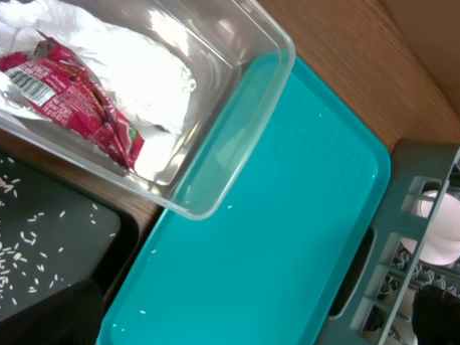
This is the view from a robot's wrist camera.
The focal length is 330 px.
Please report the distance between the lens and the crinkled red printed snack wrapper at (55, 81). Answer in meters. Looks like 0.246 meters.
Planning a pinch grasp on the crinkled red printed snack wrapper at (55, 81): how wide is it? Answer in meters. Somewhere near 0.048 meters.
